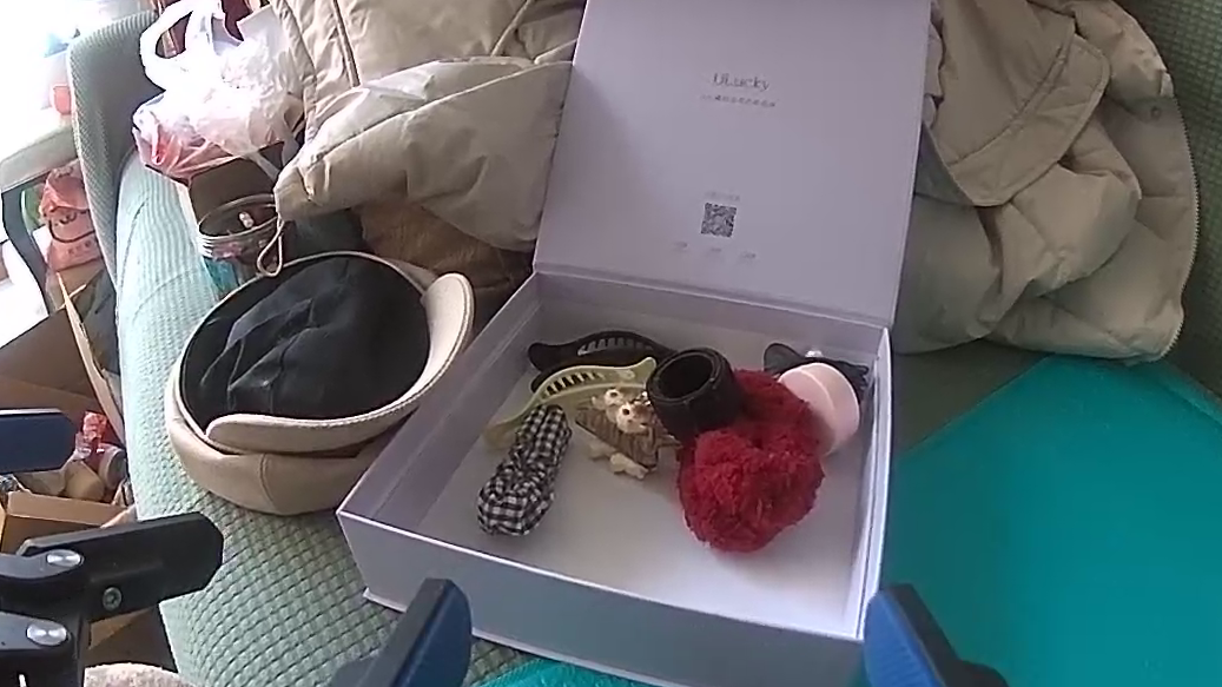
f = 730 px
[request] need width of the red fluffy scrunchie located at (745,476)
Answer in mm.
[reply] roughly 61 millimetres
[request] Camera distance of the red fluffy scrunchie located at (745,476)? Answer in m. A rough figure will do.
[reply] roughly 0.32 metres
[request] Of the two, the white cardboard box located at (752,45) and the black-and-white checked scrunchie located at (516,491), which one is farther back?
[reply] the white cardboard box
